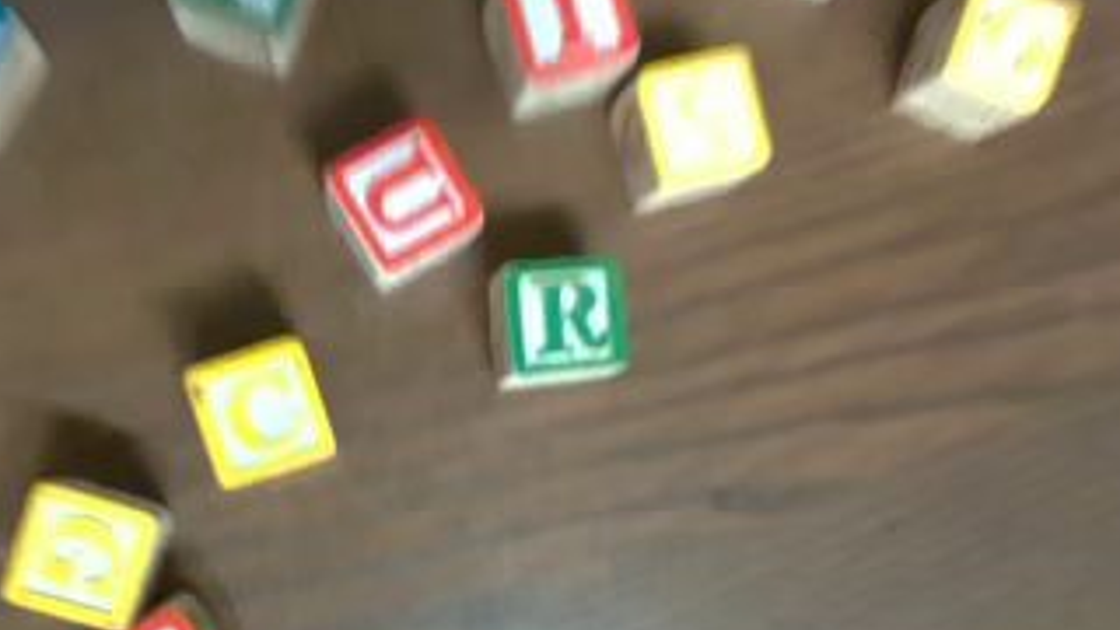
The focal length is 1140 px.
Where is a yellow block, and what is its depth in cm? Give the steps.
Pixel: (85, 544)
Edge pixels: (20, 537), (151, 575)
Span in the image = √((151 − 20)² + (575 − 537)²) = 136 px
Real span ≈ 3.2 cm
Depth = focal length × real span ÷ span in the image = 1140 × 3.2 ÷ 136 = 26.8 cm
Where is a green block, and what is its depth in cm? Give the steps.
Pixel: (561, 295)
Edge pixels: (499, 326), (628, 316)
Span in the image = √((628 − 499)² + (326 − 316)²) = 129 px
Real span ≈ 3.3 cm
Depth = focal length × real span ÷ span in the image = 1140 × 3.3 ÷ 129 = 29.2 cm
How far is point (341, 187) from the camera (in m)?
0.280
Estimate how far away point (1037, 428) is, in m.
0.334
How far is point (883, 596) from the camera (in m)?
0.330
